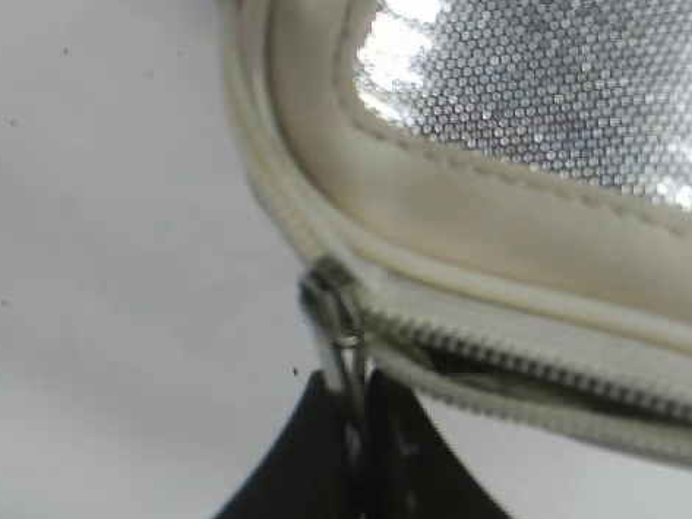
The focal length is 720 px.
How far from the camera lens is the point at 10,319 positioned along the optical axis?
261 millimetres

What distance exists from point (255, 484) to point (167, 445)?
0.588 feet

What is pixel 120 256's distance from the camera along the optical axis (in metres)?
0.26

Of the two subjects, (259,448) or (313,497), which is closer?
(313,497)

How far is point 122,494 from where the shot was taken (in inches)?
10.01

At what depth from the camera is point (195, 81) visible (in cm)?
25.1

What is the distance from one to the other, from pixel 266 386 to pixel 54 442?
8.0 cm

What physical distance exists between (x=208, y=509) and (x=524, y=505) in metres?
0.10

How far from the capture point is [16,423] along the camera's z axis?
0.26m

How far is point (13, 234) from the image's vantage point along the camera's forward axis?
26.1 centimetres

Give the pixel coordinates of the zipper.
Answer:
(561, 376)

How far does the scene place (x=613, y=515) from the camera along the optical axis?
0.23 metres

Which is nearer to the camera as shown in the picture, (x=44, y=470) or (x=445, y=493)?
(x=445, y=493)

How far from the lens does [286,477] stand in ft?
0.28

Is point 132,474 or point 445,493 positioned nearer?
point 445,493

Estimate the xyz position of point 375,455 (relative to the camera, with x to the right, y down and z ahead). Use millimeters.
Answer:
(4, 26, 97)

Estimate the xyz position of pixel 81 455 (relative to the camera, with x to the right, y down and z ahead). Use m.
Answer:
(-0.093, 0.069, 0.257)

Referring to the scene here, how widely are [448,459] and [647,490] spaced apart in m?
0.17
